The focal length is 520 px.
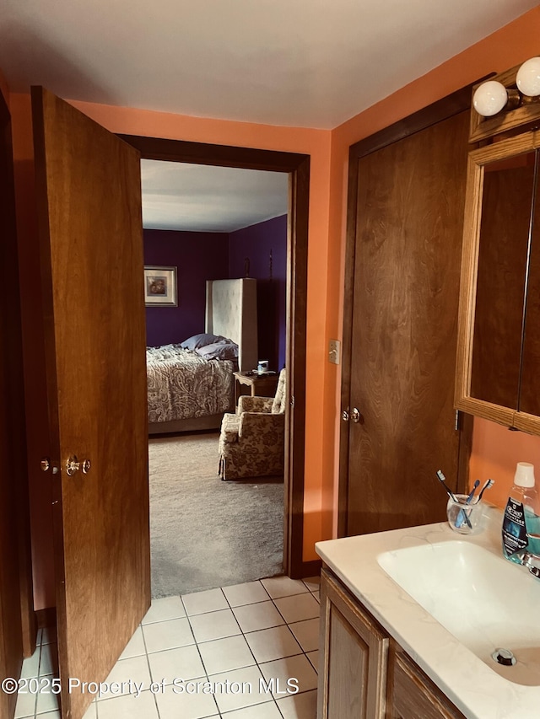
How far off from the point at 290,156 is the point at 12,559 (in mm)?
1995

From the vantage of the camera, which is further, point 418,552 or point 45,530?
point 45,530

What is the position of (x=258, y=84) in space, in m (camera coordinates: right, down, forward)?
(-0.04, -0.99, 1.89)

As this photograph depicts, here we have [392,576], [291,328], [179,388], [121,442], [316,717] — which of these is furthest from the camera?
[179,388]

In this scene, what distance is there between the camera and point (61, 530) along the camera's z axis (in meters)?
1.65

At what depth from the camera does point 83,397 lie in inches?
68.5

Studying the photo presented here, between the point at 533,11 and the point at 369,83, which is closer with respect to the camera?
the point at 533,11

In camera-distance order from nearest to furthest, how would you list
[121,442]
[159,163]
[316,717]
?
[316,717] < [121,442] < [159,163]

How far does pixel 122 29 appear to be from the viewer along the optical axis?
1491mm

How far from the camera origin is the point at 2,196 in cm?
186

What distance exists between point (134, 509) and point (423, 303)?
1.43 m

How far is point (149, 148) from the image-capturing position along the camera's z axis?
2176mm

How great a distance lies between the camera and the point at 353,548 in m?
1.39

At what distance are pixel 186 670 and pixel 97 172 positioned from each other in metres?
1.89

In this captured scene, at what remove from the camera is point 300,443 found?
2598 mm

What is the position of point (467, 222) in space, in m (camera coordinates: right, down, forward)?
(0.54, -0.37, 1.42)

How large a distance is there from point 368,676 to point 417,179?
59.6 inches

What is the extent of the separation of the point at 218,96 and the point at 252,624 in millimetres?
2198

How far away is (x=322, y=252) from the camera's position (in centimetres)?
252

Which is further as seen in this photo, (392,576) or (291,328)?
(291,328)

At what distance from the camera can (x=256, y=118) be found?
7.43ft

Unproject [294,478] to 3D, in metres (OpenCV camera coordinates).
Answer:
(0.12, 0.60, 2.62)

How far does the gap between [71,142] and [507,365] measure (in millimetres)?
1458
